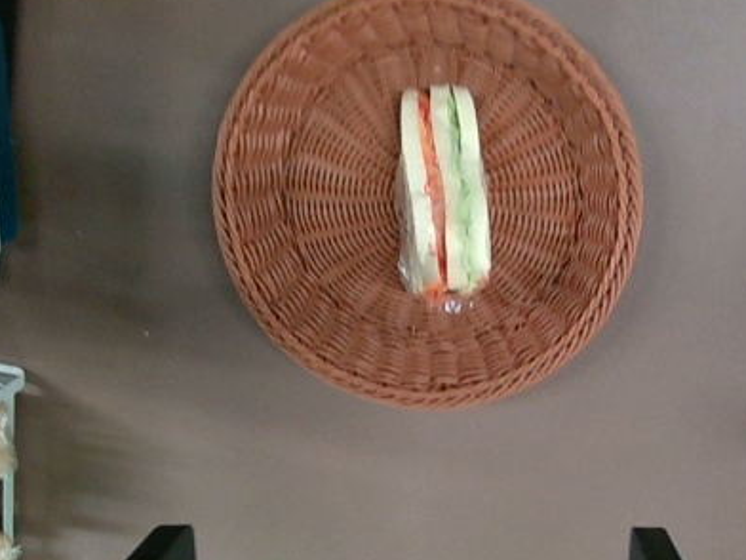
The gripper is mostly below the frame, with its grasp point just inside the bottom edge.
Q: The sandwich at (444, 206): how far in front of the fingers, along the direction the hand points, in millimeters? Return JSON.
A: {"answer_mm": 307}
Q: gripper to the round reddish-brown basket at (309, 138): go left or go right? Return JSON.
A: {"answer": "left"}
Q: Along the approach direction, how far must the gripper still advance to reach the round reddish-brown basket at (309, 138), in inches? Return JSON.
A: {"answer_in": 16}
